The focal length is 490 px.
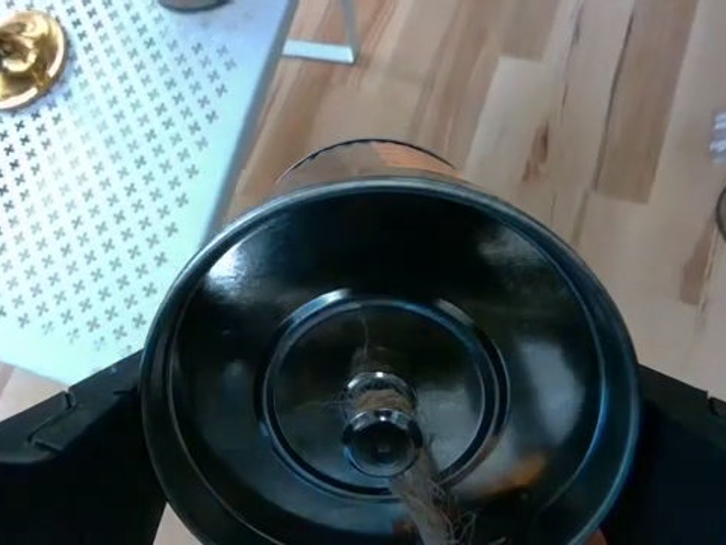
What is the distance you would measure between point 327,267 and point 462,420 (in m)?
0.033

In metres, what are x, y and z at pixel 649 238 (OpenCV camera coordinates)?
(0.203, -0.024, 0.365)

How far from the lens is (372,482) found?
0.082m

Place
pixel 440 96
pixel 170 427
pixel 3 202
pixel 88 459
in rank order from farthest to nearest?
pixel 440 96 > pixel 3 202 > pixel 170 427 > pixel 88 459

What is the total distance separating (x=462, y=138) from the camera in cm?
40.2

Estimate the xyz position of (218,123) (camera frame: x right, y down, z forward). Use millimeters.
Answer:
(-76, -78, 251)

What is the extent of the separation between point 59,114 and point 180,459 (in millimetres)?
265

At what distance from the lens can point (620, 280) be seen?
1.179ft

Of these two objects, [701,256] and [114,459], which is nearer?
[114,459]

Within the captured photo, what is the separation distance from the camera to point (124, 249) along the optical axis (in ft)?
0.781

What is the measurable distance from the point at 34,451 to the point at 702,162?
440 millimetres

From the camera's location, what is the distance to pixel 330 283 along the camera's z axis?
0.075m

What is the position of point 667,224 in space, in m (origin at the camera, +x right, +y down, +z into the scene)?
(0.216, -0.034, 0.366)

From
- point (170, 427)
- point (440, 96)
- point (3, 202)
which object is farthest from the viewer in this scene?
point (440, 96)

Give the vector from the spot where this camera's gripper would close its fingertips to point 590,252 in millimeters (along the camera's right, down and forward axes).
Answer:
(163, -35, 257)

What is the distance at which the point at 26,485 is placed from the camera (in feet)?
0.165

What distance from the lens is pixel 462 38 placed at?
0.426m

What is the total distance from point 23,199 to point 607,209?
15.16 inches

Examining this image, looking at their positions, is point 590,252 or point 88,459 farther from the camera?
point 590,252

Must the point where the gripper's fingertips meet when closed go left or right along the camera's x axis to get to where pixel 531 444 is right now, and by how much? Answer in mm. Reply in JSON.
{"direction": "right", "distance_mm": 26}

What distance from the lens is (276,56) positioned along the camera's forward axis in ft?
0.870

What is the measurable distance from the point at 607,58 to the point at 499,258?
41.1 centimetres

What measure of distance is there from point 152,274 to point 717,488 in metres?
0.225

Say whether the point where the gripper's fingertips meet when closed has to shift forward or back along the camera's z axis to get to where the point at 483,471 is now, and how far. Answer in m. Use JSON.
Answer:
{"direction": "back", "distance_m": 0.028}

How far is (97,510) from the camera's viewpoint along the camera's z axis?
0.064 m

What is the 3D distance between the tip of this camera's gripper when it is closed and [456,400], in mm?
34

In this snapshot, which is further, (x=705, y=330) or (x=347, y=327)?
(x=705, y=330)
